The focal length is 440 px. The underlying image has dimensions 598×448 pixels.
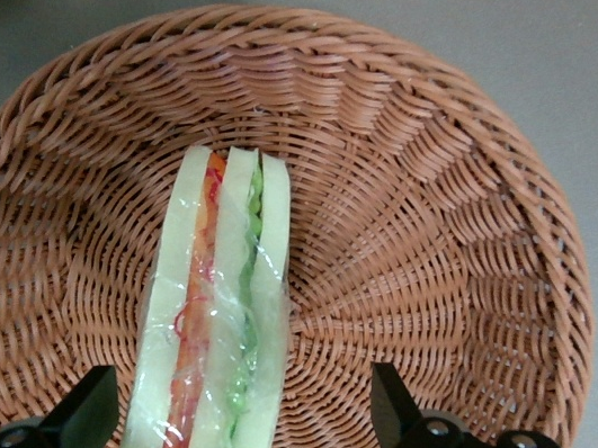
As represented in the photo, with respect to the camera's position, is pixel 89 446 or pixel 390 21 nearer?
pixel 89 446

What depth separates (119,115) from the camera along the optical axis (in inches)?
7.71

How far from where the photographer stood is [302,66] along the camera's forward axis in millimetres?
178

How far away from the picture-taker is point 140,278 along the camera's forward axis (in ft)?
0.755

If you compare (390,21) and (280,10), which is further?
(390,21)

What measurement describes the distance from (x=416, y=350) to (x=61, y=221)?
19.5cm

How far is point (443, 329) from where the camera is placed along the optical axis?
225 millimetres

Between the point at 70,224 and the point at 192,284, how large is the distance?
10.7 cm

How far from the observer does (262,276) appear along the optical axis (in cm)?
16.9

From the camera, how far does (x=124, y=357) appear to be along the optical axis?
0.239 metres

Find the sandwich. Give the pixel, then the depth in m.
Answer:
[219, 329], 0.152 m

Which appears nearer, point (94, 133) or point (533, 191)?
point (533, 191)

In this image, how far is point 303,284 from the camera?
22.6 centimetres

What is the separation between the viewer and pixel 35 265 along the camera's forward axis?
0.222m

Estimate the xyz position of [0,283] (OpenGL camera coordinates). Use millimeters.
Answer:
(-143, -28, -210)

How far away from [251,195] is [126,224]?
0.082 metres

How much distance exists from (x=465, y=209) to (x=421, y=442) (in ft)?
0.407

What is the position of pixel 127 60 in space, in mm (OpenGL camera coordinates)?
(-66, 63, -169)

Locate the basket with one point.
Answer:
(426, 216)
